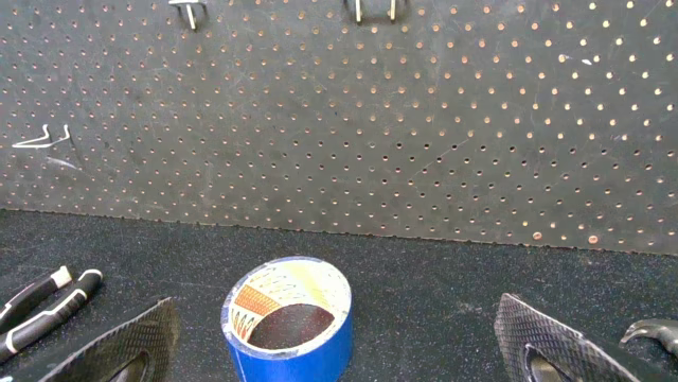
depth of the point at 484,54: 0.288 metres
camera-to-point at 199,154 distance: 0.381 metres
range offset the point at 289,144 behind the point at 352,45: 0.052 metres
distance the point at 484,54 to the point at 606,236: 0.216 metres
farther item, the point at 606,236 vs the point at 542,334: the point at 606,236
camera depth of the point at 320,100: 0.331 metres
